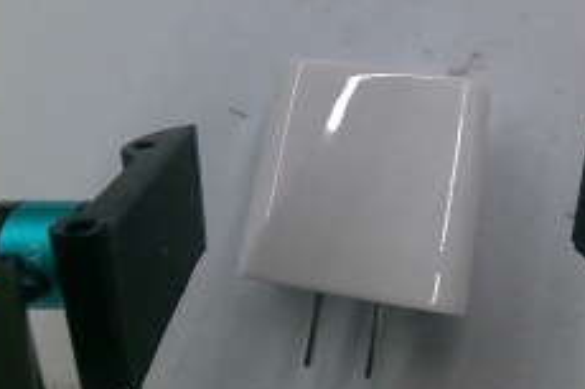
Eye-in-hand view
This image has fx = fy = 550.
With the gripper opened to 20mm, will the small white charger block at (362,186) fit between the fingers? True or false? false
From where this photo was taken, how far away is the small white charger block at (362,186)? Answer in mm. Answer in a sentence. It's 111mm away.
